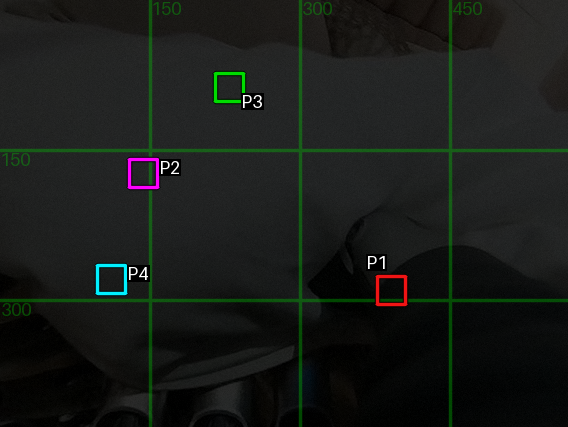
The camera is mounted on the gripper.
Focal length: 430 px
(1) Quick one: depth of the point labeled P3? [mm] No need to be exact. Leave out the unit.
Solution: 75
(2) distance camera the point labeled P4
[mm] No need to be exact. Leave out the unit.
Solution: 67
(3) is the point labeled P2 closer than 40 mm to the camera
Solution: No
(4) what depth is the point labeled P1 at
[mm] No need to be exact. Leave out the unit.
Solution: 67
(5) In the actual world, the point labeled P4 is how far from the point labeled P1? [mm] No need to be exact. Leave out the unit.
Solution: 44
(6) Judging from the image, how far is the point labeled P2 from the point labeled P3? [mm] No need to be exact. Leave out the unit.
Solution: 22
